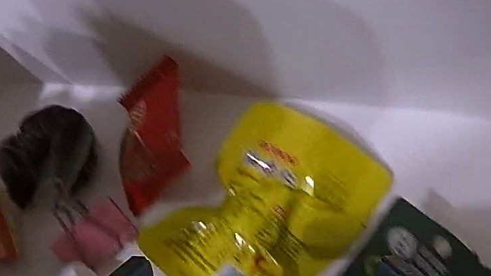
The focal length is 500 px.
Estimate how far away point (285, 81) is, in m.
0.260
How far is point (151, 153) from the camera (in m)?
0.238
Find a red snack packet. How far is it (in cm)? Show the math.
Position in the image: (150, 160)
Opposite edges: (123, 139), (179, 132)
Size in pixels = √((179 - 123)² + (139 - 132)²) = 56 px
Real size ≈ 2.9 cm
Distance = focal length × real size / size in pixels = 500 × 2.9 / 56 = 25.9 cm
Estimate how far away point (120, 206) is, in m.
0.259
